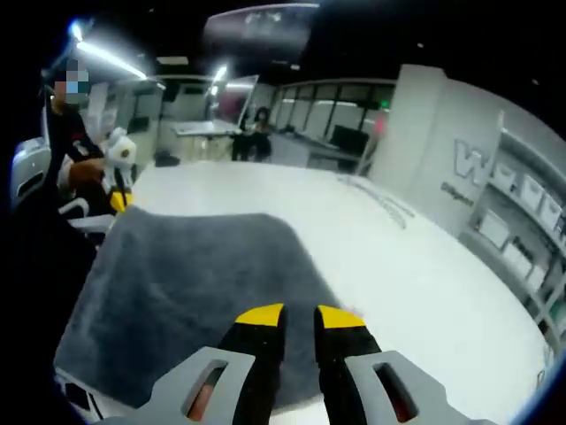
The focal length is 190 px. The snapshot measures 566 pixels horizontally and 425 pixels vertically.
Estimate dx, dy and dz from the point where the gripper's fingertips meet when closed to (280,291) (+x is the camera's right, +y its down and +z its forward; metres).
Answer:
(-0.028, 0.037, 0.102)

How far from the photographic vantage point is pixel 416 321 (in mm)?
232

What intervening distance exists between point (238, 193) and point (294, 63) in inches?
20.75

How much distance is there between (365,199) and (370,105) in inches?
141.54

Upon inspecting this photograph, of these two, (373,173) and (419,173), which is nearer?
(419,173)

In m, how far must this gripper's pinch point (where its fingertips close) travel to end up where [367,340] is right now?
0.065

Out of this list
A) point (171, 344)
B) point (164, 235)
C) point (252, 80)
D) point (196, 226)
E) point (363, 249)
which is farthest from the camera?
point (252, 80)

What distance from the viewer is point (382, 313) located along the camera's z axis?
0.792 feet

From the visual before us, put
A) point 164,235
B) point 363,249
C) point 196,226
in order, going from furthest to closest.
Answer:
point 363,249 > point 196,226 > point 164,235

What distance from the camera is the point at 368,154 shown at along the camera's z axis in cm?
252.0

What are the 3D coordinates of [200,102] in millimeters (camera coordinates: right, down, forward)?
(-2435, -3061, 3743)

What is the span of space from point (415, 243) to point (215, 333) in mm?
566

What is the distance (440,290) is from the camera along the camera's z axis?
1.027 ft

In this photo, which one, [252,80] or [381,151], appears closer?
[252,80]

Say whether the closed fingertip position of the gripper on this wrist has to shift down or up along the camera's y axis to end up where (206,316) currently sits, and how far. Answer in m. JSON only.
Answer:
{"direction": "down", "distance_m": 0.049}

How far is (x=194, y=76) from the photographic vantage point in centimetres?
332.0

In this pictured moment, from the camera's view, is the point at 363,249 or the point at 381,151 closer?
the point at 363,249

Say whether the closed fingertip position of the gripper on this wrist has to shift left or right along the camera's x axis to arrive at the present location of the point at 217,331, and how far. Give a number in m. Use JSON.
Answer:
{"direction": "left", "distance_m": 0.090}

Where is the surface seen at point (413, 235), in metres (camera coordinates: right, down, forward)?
(0.403, 0.054, 0.540)

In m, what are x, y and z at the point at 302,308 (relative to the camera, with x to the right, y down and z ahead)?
(0.010, 0.109, 0.213)

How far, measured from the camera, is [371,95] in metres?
3.062

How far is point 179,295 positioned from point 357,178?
105.3cm

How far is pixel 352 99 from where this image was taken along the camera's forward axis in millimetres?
3481

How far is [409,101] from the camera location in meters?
1.898

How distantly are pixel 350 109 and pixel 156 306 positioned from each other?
452.0 cm

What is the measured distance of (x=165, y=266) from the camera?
20.4 cm

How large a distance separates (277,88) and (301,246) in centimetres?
652.1
